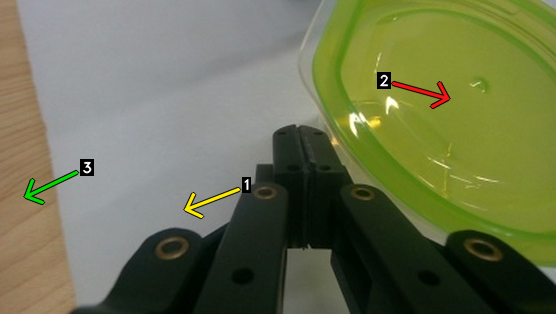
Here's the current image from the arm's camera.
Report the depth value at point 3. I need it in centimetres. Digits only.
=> 12.0
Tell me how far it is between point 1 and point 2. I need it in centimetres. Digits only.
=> 15.1
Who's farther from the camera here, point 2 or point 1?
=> point 2
